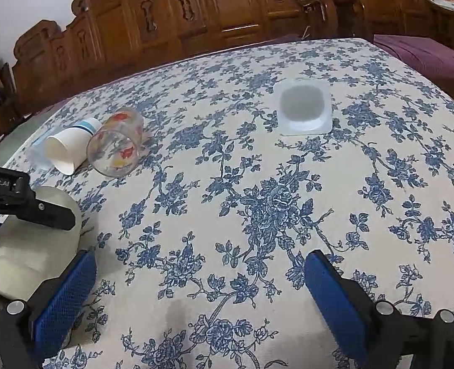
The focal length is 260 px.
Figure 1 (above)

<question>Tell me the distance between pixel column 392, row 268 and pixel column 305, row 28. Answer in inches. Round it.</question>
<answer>51</answer>
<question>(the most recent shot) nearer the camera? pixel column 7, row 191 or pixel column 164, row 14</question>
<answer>pixel column 7, row 191</answer>
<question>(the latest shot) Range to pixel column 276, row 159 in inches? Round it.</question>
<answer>10</answer>
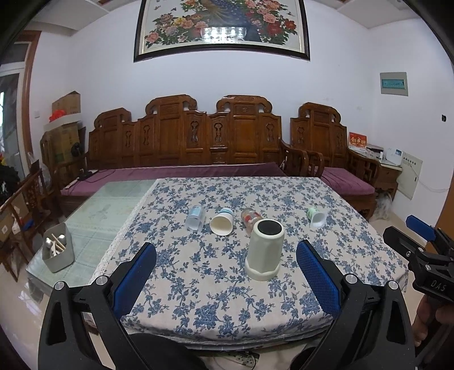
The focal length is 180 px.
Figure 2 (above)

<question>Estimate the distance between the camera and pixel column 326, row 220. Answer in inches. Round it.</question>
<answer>23</answer>
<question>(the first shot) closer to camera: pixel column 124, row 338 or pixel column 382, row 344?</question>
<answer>pixel column 382, row 344</answer>
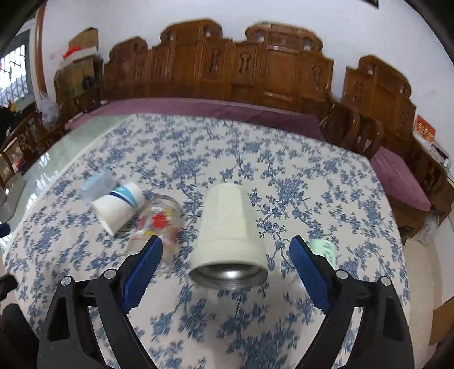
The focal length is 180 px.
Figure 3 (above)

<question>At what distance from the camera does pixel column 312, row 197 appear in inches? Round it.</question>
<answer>13</answer>
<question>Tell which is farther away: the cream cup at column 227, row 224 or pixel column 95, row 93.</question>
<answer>pixel column 95, row 93</answer>
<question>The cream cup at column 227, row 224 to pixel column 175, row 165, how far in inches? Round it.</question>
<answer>10</answer>
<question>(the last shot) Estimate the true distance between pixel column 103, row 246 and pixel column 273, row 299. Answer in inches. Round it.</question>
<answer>11</answer>
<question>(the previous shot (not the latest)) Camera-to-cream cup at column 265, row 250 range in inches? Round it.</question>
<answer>14</answer>
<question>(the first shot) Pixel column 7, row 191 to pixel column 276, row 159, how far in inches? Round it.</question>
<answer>9</answer>
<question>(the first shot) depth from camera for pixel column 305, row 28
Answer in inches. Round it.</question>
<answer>43</answer>
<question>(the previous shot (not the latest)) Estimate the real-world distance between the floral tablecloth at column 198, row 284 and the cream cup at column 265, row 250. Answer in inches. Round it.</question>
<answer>7</answer>
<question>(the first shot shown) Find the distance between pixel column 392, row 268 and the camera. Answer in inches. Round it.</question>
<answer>6</answer>
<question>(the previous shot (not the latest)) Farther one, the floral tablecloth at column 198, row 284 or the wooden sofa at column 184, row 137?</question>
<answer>wooden sofa</answer>
